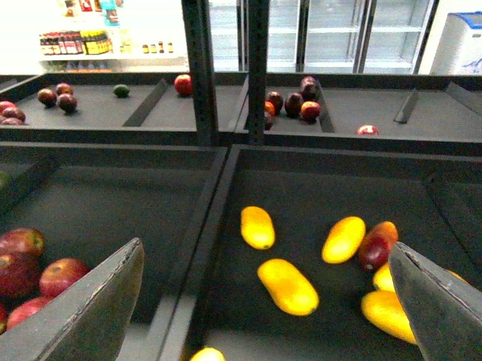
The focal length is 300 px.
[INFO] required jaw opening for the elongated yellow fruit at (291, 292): 67 millimetres
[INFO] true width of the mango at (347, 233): 58 millimetres
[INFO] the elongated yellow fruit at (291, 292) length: 110 millimetres
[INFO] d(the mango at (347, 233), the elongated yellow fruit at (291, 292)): 178 millimetres
